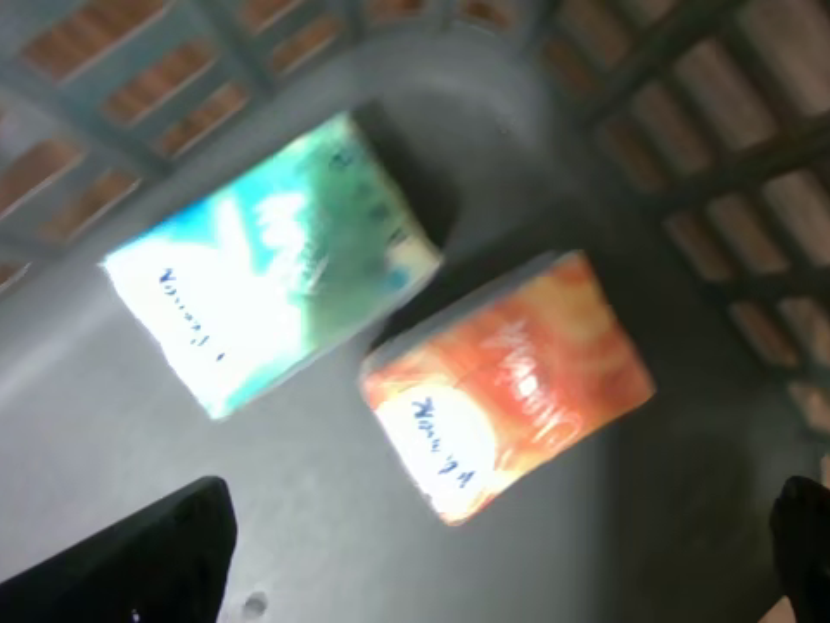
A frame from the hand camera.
If the robot picked up the orange foil packet at 516,372, which horizontal direction would it need to carry it to reach the pale blue-green packet at 258,277?
left
Compared with the orange foil packet at 516,372, is the pale blue-green packet at 258,277 down or up in the picture?
up
